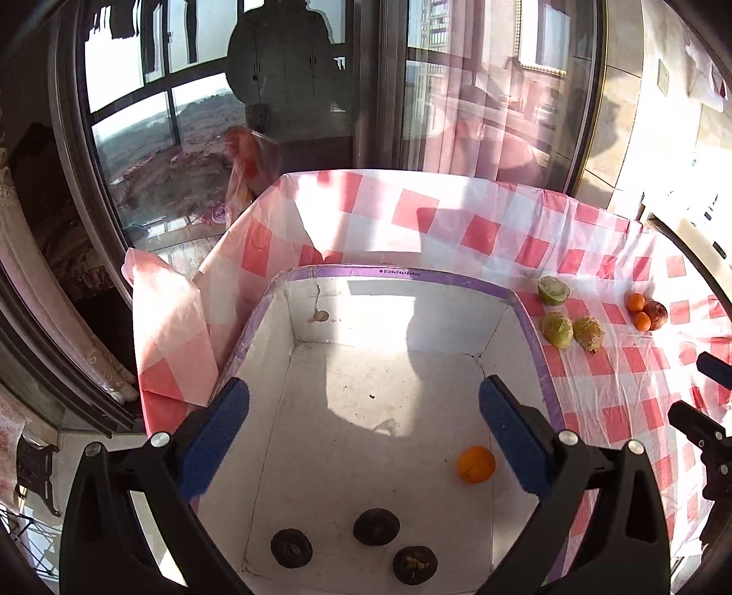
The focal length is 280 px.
distance between the surface at <341, 329> and the box located at <366, 389> - 77 mm
camera distance the surface at <313, 357> minus the surface at <303, 408> - 44 mm
point-to-point distance the surface at <565, 124>–the surface at <369, 512> - 855 mm
the box located at <366, 389> z distance from camera - 311 mm
true distance the surface at <390, 477> to the surface at <313, 357> - 168 mm
closer one (the surface at <565, 124>, the surface at <390, 477>) - the surface at <390, 477>
distance the surface at <303, 408> to the surface at <130, 367> - 1263 mm
d_depth(the surface at <130, 367>, the surface at <341, 329>) - 635 mm
